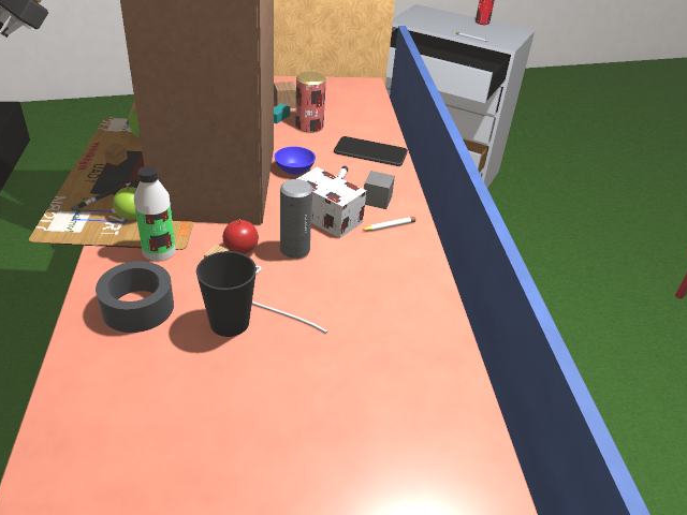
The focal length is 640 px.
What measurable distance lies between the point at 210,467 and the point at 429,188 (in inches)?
30.93

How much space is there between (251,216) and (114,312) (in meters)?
0.33

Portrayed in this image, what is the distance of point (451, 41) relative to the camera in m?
2.62

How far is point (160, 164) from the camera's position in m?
1.09

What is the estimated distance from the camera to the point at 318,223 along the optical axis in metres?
1.18

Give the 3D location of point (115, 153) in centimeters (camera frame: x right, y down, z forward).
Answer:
(-46.2, -21.0, 128.2)

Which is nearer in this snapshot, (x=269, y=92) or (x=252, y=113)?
(x=252, y=113)

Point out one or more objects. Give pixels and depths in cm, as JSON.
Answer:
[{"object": "bottle", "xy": [154, 216], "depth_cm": 101.7}, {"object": "bowl", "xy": [294, 160], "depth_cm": 135.0}, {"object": "box", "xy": [335, 202], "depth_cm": 112.3}, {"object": "pen", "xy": [390, 223], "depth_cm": 119.1}]

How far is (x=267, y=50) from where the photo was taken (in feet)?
3.65

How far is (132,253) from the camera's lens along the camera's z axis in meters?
1.09

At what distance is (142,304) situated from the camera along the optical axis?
0.93m

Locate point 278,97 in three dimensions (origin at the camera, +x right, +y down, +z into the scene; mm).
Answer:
(-156, -385, 1529)

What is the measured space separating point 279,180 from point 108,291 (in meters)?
0.46

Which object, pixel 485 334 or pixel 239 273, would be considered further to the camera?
pixel 485 334

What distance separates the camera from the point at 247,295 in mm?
908

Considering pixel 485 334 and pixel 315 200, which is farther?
pixel 315 200

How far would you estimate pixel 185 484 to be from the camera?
2.494ft

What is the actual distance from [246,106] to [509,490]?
26.85 inches
